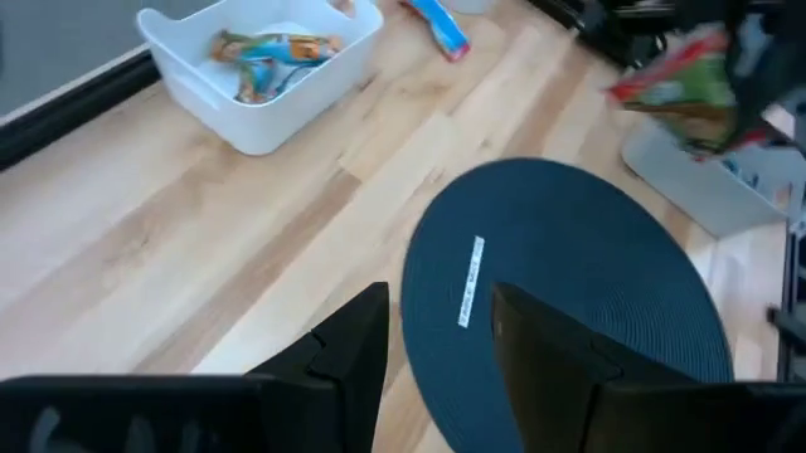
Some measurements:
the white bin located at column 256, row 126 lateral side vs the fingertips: Left.
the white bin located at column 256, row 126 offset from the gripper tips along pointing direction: 0.264 metres.
